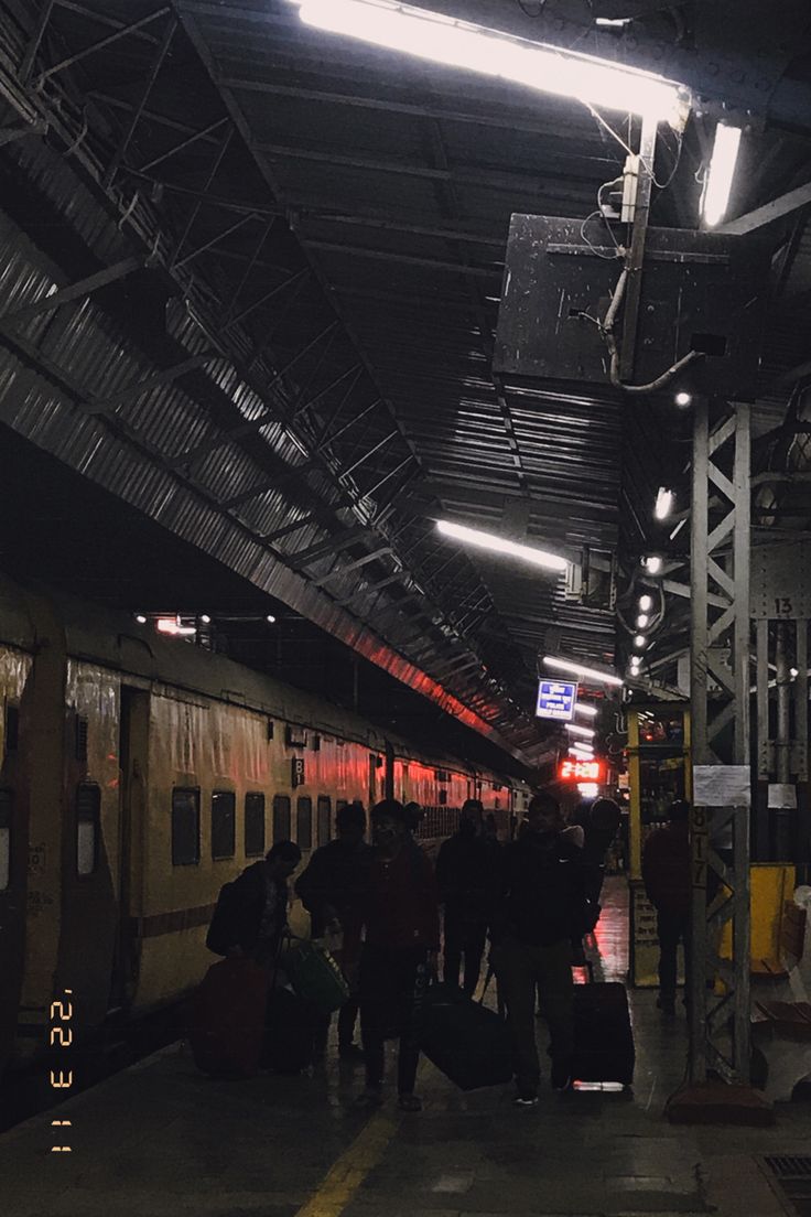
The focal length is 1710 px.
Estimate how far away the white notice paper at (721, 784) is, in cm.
1024.2
